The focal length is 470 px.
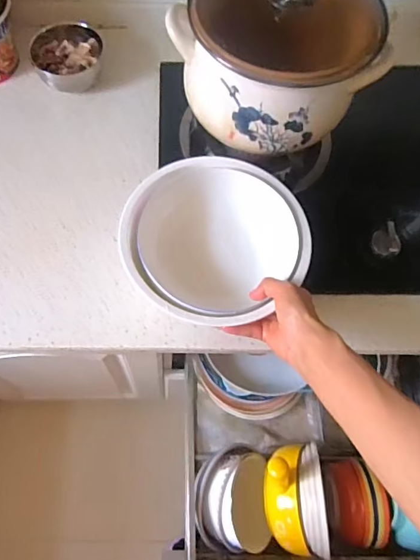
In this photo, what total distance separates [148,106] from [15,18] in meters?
0.291

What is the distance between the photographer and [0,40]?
2.228 ft

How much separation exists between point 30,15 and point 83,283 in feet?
1.671

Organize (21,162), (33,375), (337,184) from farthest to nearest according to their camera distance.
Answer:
(33,375) → (337,184) → (21,162)

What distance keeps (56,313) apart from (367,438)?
0.397 metres

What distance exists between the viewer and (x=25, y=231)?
2.121ft

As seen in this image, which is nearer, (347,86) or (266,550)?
(347,86)

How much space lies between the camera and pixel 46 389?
1317mm

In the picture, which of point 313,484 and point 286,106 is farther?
point 313,484

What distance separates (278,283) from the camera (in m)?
0.527

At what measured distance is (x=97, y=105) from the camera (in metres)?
0.745

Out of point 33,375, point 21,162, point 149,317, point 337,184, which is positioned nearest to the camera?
point 149,317

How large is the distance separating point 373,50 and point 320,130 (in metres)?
0.105

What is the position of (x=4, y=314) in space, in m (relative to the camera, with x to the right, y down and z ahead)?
(-0.273, 0.045, 0.601)

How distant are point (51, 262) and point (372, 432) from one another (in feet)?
1.468

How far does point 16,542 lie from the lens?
123.5cm

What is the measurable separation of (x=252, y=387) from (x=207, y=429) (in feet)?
0.594

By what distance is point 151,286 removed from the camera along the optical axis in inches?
21.04

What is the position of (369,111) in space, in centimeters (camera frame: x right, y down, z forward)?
(32.2, -34.5, 96.1)

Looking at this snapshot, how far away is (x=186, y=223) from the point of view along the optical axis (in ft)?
1.957

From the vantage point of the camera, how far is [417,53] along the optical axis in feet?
2.890

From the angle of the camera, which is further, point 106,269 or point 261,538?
point 261,538

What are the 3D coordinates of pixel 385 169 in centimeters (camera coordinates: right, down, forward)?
(34.9, -22.4, 95.6)
